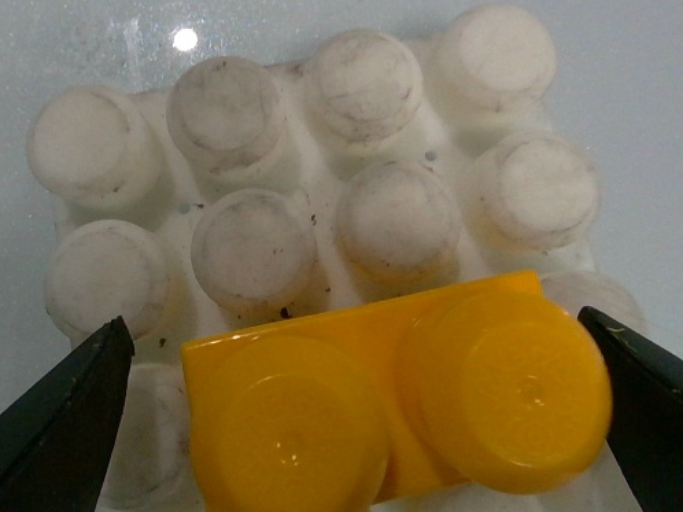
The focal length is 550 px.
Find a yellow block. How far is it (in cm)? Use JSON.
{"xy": [397, 404], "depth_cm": 8.6}
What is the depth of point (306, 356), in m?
0.074
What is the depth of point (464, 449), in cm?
7.2
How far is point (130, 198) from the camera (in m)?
0.119
